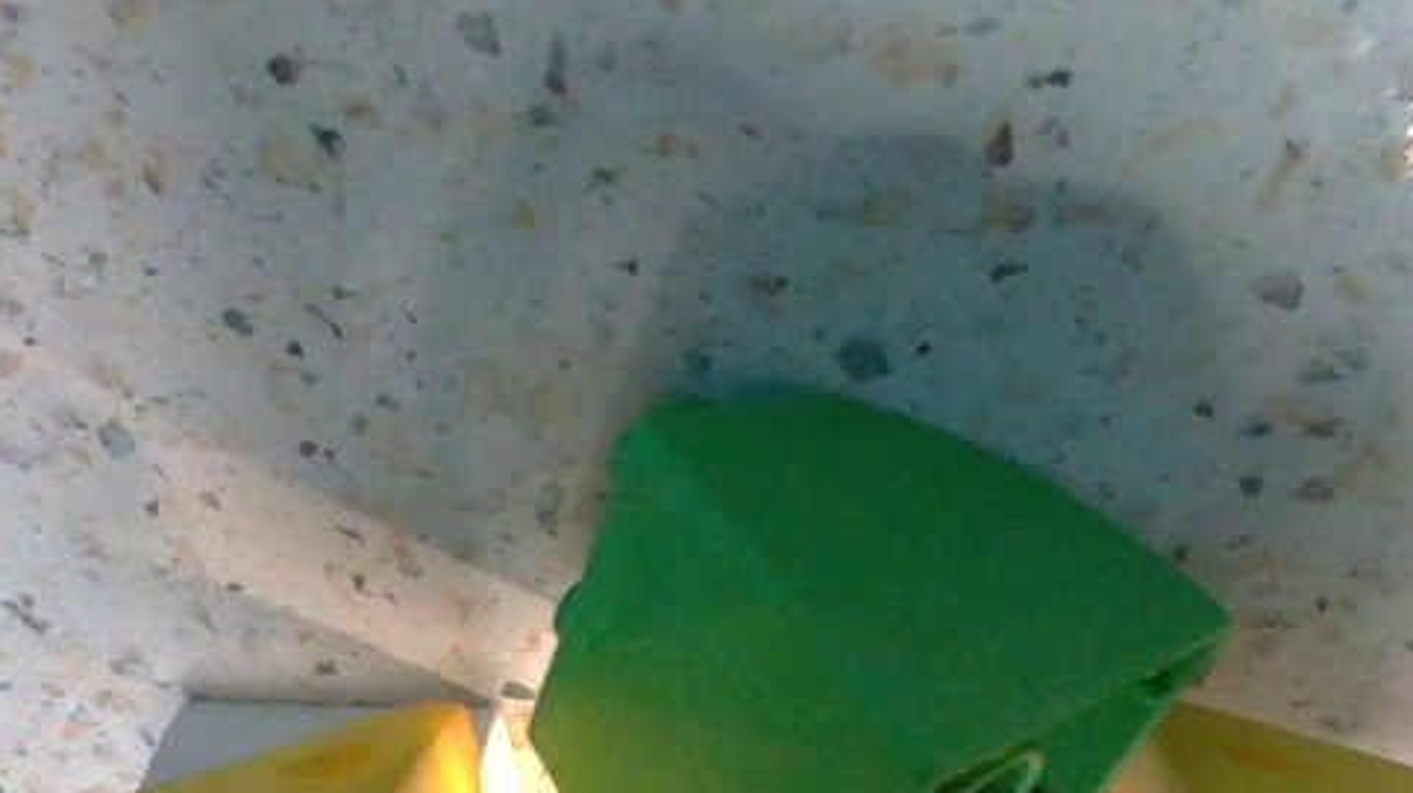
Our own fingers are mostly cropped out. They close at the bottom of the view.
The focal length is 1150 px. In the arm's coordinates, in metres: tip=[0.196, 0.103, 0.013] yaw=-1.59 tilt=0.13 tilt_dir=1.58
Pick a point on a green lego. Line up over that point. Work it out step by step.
Green lego: pixel (865, 662)
Going straight down, the gripper lands at: (791, 761)
Offset right in the image ≈ 0.006 m
Offset up in the image ≈ 0.028 m
Image right, in the arm's axes = (cos(yaw), sin(yaw)) = (cos(-1.59), sin(-1.59)) = (-0.019, -1.000)
Image up, in the arm's axes = (-sin(yaw), cos(yaw)) = (1.000, -0.019)
Move = offset right * image right + offset up * image up = 0.006 * (-0.019, -1.000) + 0.028 * (1.000, -0.019) = (0.028, -0.007) m
Goal = tip + move = (0.196, 0.103) + (0.028, -0.007) = (0.224, 0.096) m
Distance to move = sqrt(0.028^2 + (-0.007)^2) = 0.029 m
Lined up already (within 0.02 m)? 0.029 >= 0.02, so no
